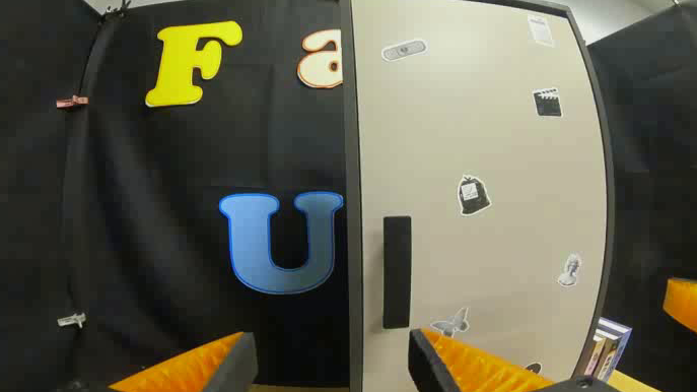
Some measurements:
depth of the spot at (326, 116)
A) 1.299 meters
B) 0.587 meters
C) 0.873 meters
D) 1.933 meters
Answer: C) 0.873 meters
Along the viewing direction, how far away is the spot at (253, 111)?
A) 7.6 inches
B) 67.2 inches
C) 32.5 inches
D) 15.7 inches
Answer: C) 32.5 inches
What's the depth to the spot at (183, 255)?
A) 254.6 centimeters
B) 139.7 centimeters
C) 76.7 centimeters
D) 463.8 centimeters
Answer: C) 76.7 centimeters
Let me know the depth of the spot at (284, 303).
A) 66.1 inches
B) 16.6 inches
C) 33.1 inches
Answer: C) 33.1 inches
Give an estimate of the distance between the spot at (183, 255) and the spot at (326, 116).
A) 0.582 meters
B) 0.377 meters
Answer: A) 0.582 meters
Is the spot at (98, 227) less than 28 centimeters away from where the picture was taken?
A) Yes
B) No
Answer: B) No
